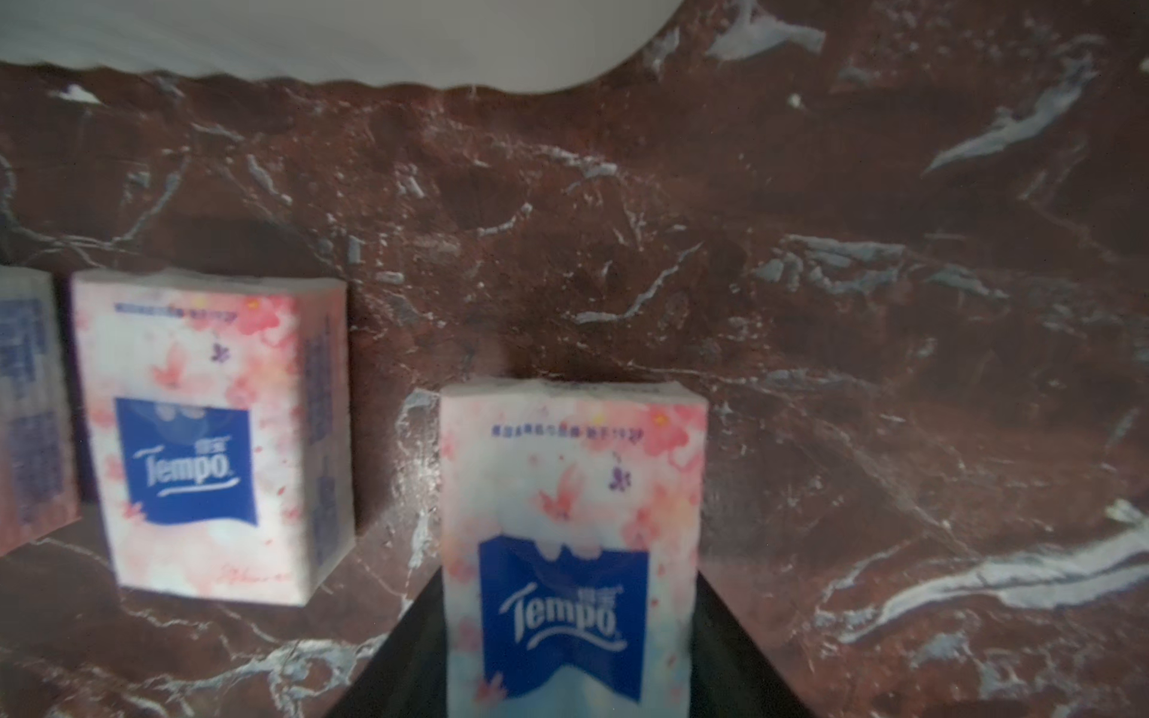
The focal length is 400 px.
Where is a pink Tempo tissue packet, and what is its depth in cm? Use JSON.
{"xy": [572, 465], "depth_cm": 7.4}
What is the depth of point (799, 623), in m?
0.119
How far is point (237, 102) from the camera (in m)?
0.107
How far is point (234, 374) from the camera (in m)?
0.089
